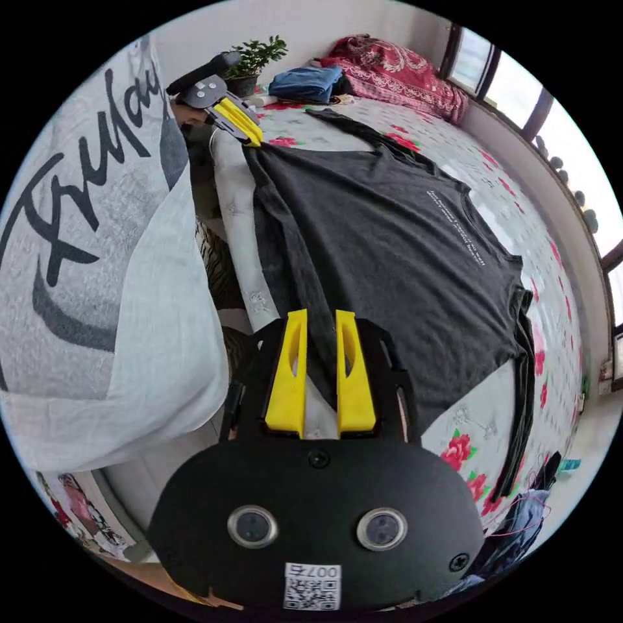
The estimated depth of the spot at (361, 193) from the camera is 25.3 cm.
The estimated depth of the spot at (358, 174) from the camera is 26.5 cm.
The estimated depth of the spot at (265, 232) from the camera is 23.3 cm.
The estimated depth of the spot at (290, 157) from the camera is 25.8 cm.
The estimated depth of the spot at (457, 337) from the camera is 22.8 cm.
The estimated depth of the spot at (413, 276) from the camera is 24.2 cm.
